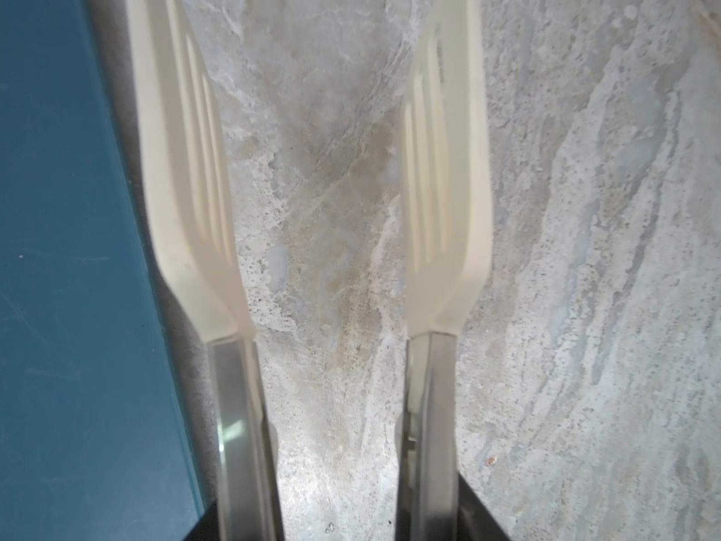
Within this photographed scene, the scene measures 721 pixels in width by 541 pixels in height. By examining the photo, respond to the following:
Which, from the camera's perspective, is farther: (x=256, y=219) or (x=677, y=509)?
(x=677, y=509)

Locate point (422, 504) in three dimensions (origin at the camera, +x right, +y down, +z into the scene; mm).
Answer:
(13, 46, 62)

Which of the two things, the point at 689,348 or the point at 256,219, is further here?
the point at 689,348

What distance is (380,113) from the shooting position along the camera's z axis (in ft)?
0.461

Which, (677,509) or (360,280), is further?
(677,509)

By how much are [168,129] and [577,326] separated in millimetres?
178

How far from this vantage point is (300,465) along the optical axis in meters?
0.137

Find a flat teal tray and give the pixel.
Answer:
(16,281)

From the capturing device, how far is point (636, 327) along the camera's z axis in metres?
0.156

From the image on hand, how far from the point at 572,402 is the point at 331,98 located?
0.176 metres

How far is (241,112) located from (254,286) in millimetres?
71

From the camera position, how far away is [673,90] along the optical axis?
0.514 ft

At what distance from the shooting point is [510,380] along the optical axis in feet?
0.489

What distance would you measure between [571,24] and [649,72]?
4.2 centimetres

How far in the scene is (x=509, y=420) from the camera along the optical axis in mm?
149

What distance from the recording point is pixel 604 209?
0.154m

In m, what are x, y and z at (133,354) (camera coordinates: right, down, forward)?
(-0.100, 0.034, 0.124)

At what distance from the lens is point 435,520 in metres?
0.060
